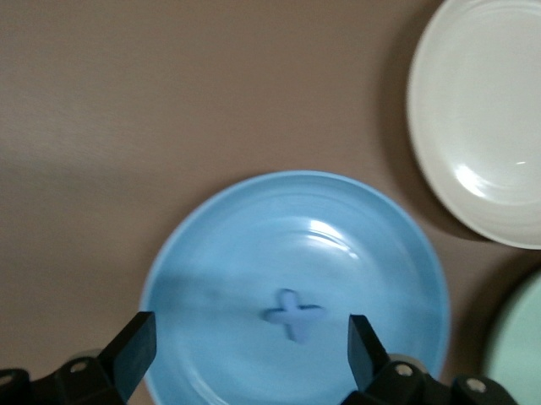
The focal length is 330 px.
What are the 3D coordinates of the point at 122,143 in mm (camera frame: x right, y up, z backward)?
(-98, 41, -214)

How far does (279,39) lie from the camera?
22.5 cm

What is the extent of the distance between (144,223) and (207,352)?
0.096 metres

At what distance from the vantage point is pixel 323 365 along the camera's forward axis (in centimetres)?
22.9

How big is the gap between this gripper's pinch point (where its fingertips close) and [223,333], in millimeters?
64

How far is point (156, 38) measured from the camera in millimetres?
215

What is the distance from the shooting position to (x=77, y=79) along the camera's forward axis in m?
0.209

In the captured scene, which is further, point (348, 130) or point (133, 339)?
point (348, 130)

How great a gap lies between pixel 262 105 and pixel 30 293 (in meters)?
0.195

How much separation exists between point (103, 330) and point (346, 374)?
16.9 cm

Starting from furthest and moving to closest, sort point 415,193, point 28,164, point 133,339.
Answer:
point 415,193
point 28,164
point 133,339

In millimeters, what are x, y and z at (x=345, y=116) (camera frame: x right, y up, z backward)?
(51, 64, -233)

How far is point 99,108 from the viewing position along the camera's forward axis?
0.211 metres

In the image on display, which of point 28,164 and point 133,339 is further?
point 28,164

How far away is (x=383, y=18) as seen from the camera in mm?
235

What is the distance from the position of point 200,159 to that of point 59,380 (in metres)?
0.150

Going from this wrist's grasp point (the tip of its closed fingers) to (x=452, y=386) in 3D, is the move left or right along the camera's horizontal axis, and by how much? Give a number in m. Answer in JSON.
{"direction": "right", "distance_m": 0.065}

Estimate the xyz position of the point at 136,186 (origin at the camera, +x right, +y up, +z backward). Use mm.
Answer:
(-90, 13, -216)

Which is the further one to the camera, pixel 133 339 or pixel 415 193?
pixel 415 193

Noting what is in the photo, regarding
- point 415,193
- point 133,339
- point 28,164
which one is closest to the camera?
point 133,339

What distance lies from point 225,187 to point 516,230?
212 millimetres

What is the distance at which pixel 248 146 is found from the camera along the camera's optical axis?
0.736 feet

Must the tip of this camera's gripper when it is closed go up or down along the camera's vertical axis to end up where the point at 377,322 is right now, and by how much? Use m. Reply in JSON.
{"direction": "down", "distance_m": 0.021}

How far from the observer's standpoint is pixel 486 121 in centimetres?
24.4

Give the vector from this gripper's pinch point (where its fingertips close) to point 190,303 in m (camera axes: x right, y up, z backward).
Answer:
(-0.043, -0.001, -0.049)

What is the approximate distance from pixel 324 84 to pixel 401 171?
3.33 inches

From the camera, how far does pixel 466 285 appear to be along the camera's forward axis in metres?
0.249
